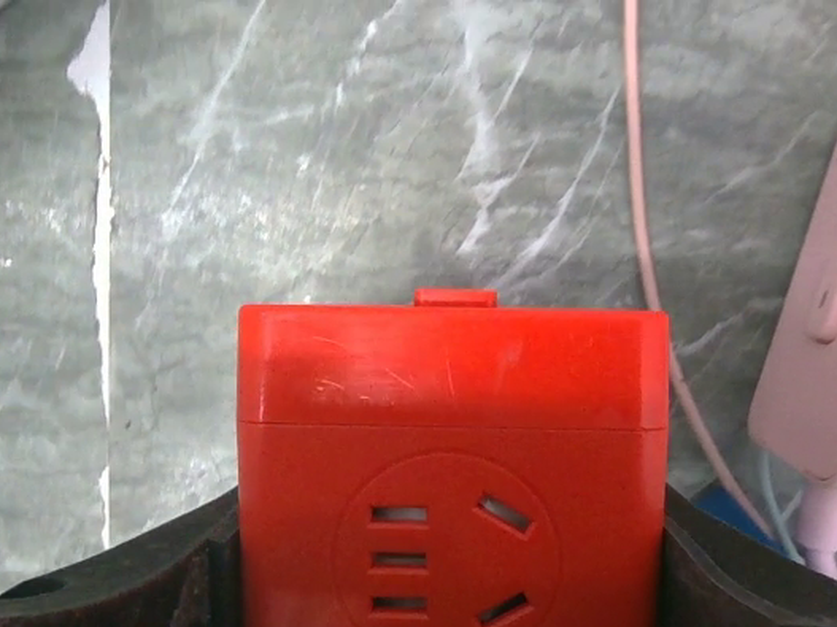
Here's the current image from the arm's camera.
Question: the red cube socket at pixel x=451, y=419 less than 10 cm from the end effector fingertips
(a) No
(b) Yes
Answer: (b) Yes

